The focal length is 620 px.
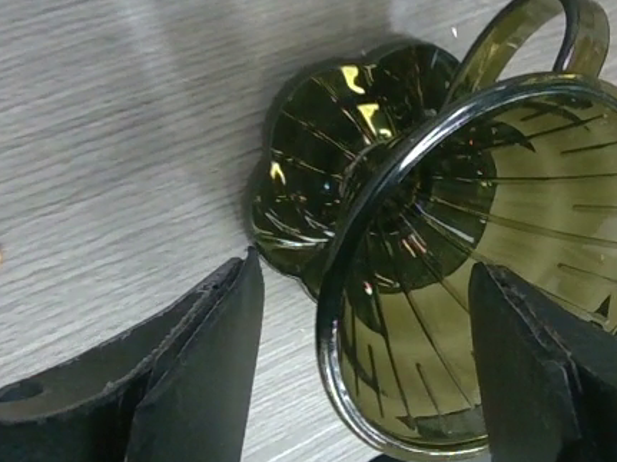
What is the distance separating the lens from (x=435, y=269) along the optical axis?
20.7cm

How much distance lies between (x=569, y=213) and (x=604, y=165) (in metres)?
0.023

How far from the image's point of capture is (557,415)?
0.077m

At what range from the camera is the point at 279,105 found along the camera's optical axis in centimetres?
19.5

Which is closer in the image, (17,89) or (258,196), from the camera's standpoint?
(17,89)

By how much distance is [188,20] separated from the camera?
17.6cm

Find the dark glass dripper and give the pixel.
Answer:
[517,206]

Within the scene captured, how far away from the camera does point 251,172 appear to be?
0.202 meters

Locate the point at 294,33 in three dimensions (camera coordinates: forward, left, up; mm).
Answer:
(188, 4, 61)

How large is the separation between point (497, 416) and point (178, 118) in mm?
124

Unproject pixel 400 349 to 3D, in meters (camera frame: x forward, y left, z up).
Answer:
(0.184, -0.028, -0.035)

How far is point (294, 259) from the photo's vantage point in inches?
8.12

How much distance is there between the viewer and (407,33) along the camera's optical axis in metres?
0.201

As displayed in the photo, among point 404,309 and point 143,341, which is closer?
point 143,341

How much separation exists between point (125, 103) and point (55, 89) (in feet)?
0.059

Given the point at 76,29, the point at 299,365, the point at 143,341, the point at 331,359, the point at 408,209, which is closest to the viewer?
the point at 143,341

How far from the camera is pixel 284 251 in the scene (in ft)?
0.674

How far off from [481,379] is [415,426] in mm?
39
